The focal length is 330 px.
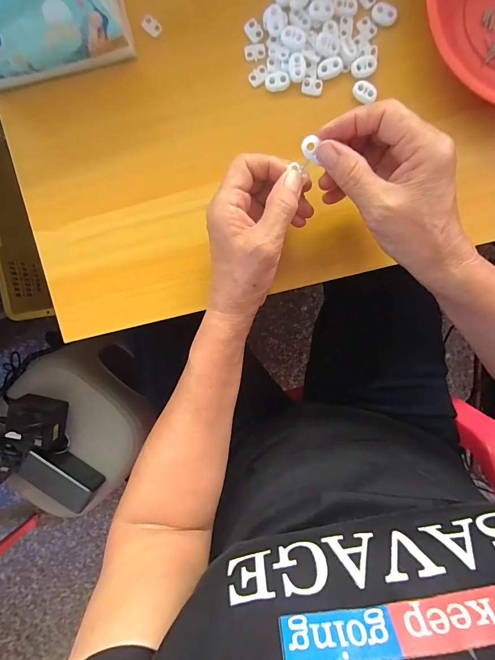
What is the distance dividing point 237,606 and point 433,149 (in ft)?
0.96

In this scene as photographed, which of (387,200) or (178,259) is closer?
(387,200)

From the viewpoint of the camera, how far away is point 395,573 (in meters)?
0.18

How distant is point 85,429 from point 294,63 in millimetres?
643

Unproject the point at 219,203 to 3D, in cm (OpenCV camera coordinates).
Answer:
(-2.1, -9.5, 24.8)

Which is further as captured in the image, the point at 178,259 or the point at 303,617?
the point at 178,259

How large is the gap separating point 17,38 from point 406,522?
0.45 m

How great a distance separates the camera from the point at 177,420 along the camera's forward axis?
0.940ft

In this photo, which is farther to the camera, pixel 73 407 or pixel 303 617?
pixel 73 407

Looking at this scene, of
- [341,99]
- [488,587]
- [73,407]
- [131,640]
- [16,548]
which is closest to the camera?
[488,587]

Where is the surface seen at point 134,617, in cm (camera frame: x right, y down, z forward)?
(-7.3, 18.5, 21.1)

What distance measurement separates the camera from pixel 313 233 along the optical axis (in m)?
0.31

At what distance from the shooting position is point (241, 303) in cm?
26.6

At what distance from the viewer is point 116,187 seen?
0.31 m

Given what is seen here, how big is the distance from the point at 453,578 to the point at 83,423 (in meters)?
0.62

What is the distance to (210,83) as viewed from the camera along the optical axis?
0.31 m

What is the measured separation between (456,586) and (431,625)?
0.02 m

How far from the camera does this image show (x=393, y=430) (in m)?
0.37

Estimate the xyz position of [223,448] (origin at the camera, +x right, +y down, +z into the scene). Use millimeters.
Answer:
(-23, 114, 315)

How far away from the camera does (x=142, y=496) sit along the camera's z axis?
28.5 cm

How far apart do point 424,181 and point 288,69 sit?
17.9cm

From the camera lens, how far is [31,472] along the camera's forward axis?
54.1 centimetres

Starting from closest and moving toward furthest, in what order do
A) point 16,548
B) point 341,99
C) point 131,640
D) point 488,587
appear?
point 488,587
point 131,640
point 341,99
point 16,548
